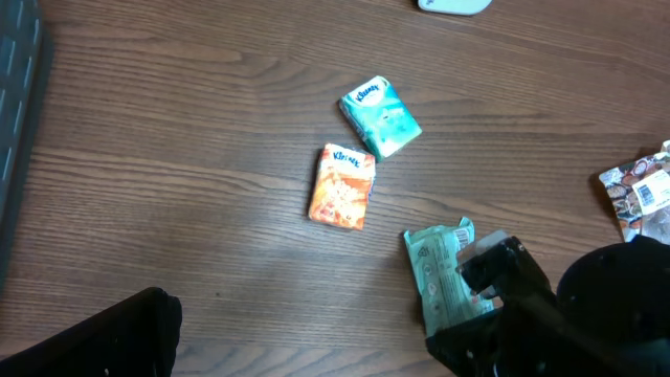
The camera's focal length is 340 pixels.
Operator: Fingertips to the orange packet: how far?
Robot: 9.0 inches
